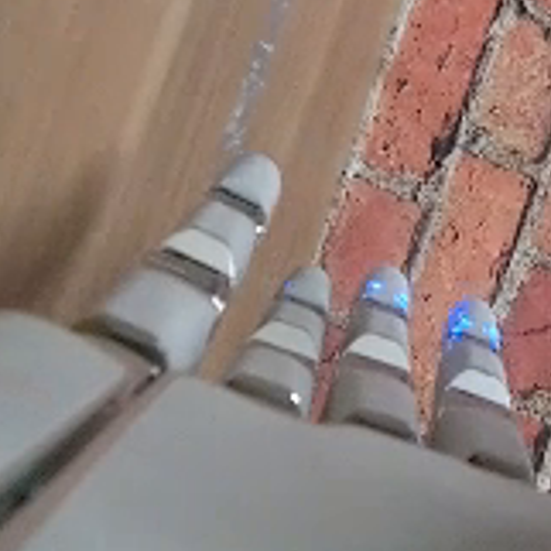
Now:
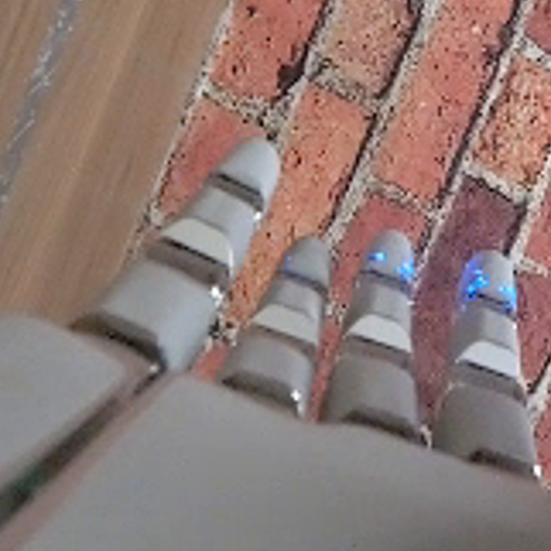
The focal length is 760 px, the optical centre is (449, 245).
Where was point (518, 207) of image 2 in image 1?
out of view
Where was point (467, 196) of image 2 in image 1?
out of view
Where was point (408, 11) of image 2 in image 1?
out of view
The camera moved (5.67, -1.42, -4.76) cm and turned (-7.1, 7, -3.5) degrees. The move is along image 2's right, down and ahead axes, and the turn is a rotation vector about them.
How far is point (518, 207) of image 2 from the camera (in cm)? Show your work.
In image 1: out of view, so can't triangulate
Depth ≈ 61.5 cm
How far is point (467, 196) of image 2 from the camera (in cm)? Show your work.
In image 1: out of view, so can't triangulate
Depth ≈ 60.7 cm
